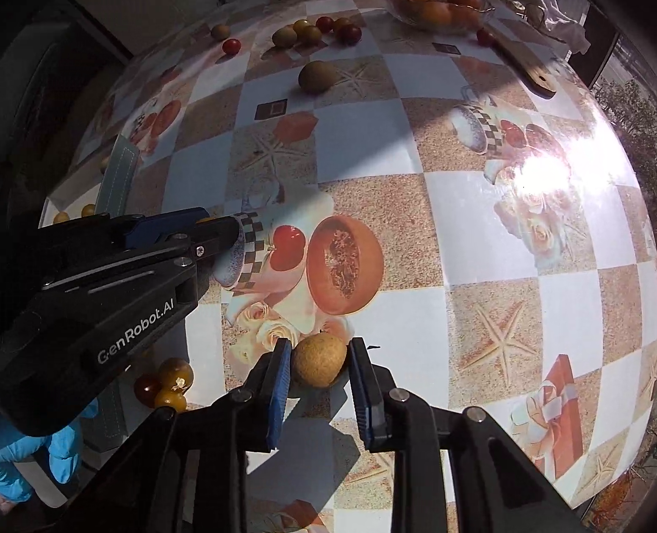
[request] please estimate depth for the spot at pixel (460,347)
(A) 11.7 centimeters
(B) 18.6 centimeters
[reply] A
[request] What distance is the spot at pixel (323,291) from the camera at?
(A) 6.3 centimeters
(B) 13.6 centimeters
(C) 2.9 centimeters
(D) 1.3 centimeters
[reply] B
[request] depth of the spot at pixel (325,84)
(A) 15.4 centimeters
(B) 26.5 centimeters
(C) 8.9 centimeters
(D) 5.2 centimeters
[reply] A
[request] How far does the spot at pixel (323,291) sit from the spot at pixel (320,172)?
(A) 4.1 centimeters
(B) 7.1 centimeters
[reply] B
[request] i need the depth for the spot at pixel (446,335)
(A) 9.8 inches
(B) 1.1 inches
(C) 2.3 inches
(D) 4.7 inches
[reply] D
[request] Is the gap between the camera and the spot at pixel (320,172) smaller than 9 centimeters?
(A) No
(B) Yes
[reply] A
